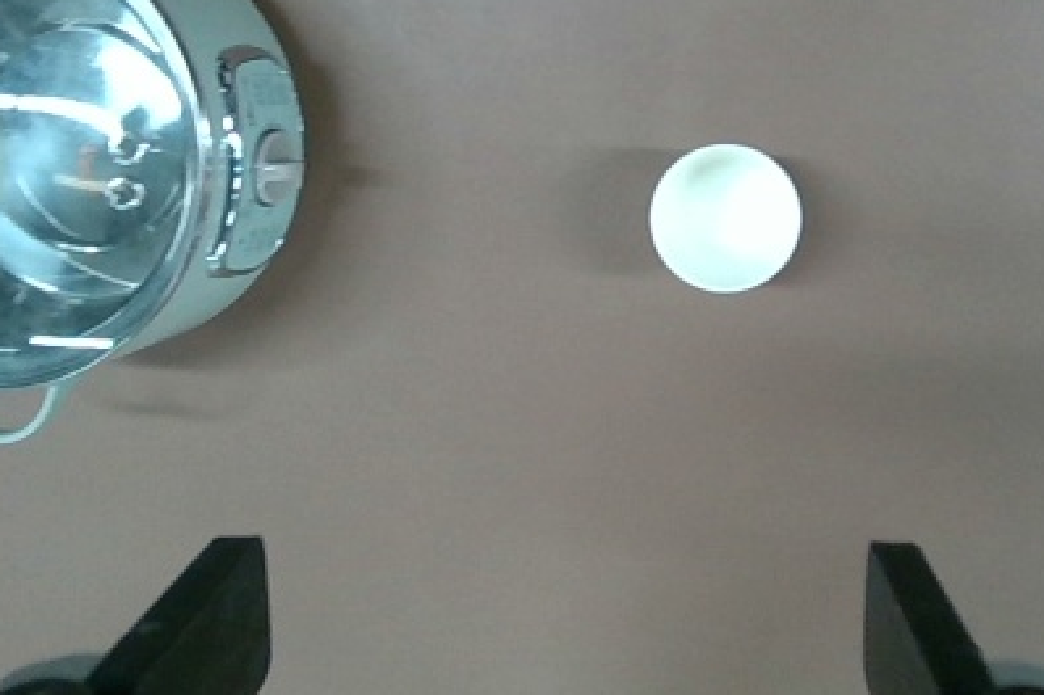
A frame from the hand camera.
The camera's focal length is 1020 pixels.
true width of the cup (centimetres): 7.8
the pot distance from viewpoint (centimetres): 52.7
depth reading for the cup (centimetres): 54.3
